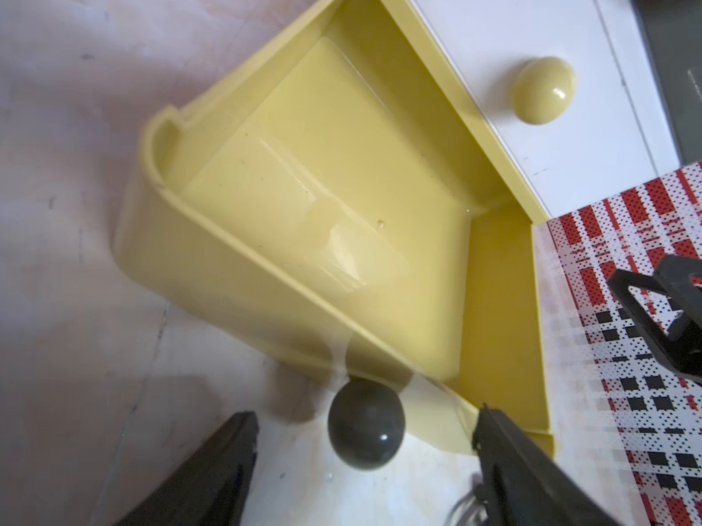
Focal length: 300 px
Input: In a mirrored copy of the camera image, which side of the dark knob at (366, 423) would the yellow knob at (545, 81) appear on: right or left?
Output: left
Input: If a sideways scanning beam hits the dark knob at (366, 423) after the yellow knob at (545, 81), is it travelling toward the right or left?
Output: left
